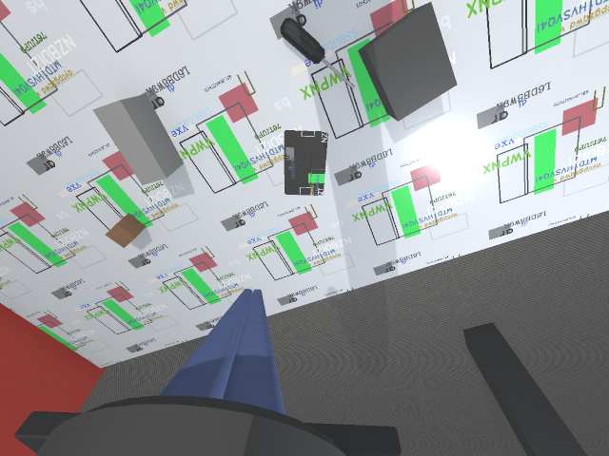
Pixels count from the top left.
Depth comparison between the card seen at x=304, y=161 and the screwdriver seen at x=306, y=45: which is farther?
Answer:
Looks like the card.
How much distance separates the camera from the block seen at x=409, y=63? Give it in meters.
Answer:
Roughly 0.250 meters from the viewpoint.
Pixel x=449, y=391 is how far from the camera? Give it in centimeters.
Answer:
Its depth is about 195.8 centimeters.
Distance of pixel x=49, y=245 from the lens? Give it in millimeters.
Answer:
That's 421 millimeters.
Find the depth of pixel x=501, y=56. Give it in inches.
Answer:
About 11.2 inches.
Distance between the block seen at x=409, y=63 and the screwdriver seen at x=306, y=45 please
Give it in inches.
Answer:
4.0 inches or so.
